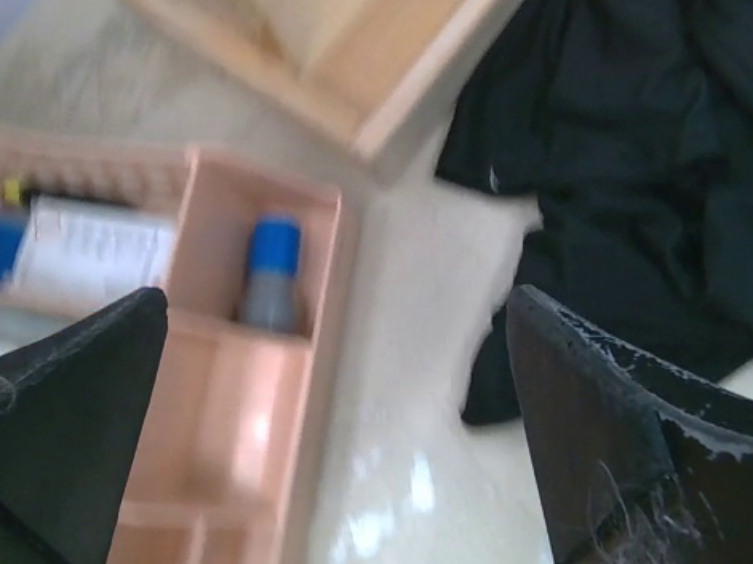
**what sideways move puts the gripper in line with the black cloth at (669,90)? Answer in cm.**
16 cm right.

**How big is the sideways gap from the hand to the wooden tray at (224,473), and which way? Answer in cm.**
6 cm left.

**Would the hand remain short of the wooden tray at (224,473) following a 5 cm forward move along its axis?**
No.

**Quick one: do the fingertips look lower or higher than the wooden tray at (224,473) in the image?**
Higher.

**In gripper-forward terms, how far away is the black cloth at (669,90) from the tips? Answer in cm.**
17 cm.

